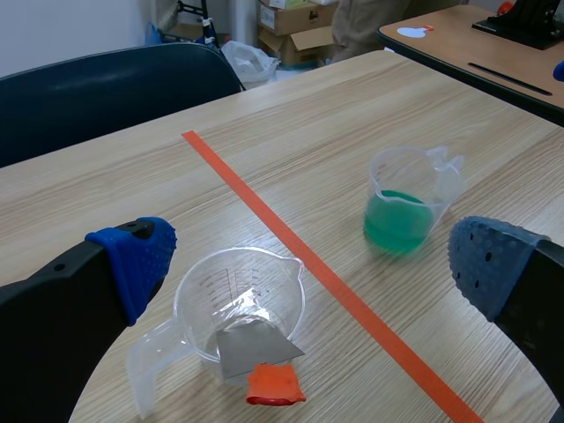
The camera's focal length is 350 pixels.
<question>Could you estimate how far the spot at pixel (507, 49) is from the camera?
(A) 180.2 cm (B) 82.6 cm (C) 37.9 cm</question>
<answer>(B)</answer>
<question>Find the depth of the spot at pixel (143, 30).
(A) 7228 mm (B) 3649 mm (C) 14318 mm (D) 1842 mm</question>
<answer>(D)</answer>
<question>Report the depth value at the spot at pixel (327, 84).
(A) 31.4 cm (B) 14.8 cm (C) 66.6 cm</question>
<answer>(C)</answer>
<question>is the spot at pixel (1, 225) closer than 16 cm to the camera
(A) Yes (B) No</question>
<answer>(B)</answer>
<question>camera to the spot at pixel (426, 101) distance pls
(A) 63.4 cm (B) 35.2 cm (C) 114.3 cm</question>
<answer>(A)</answer>
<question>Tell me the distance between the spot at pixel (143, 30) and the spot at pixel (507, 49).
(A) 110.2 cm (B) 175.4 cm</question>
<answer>(B)</answer>
